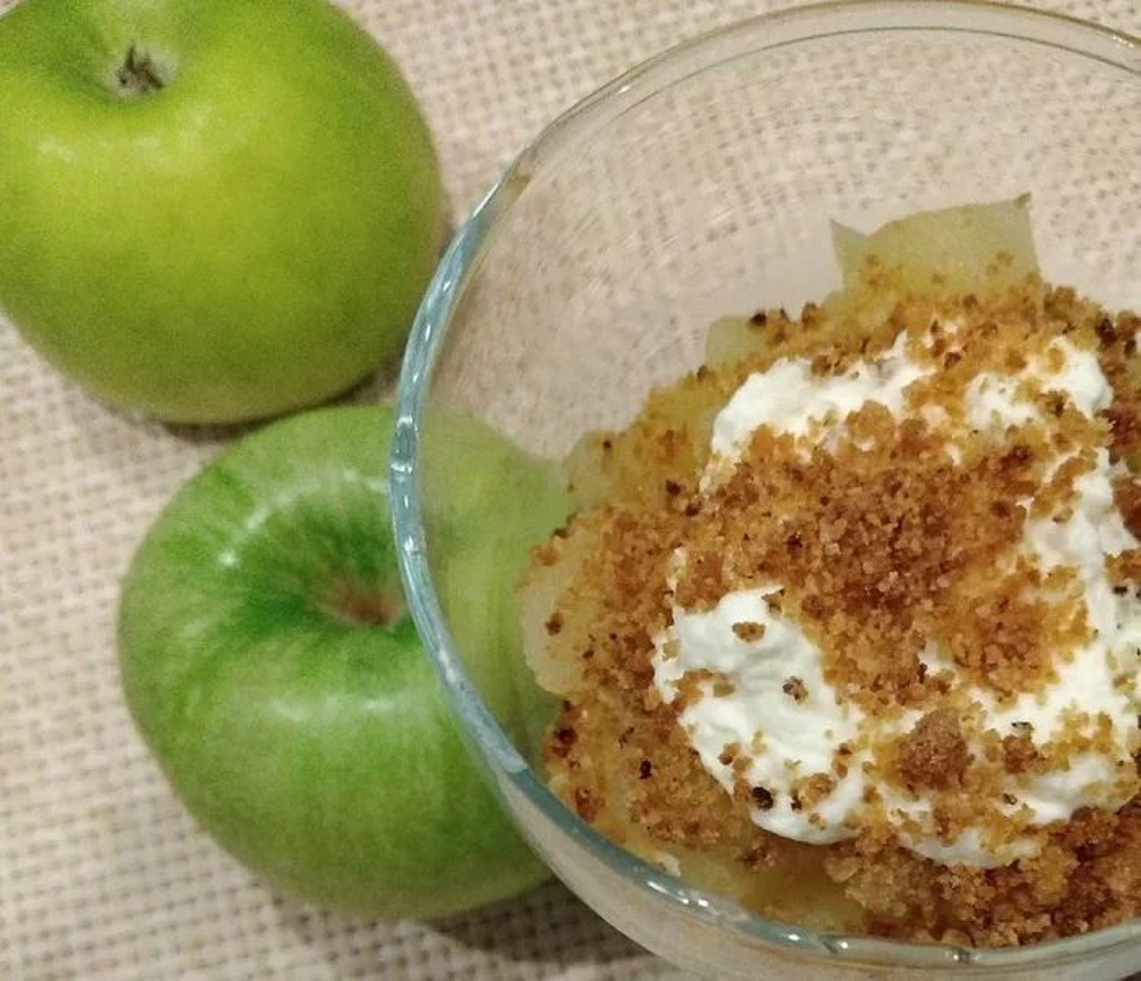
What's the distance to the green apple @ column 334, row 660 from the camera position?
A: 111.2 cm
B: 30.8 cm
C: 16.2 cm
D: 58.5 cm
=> B
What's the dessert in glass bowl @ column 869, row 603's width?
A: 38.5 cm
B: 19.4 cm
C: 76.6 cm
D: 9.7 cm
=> D
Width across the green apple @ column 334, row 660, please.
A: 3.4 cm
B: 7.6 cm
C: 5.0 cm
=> B
